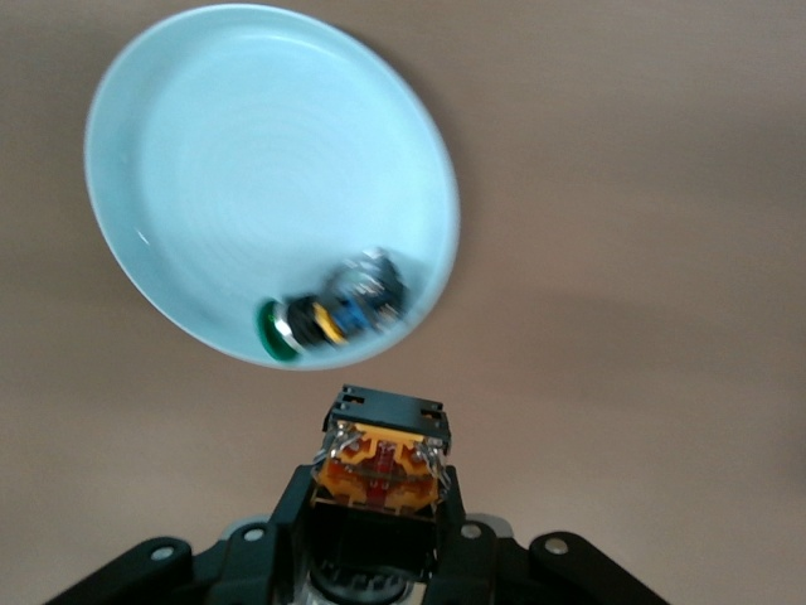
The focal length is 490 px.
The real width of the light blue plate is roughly 7.3in.
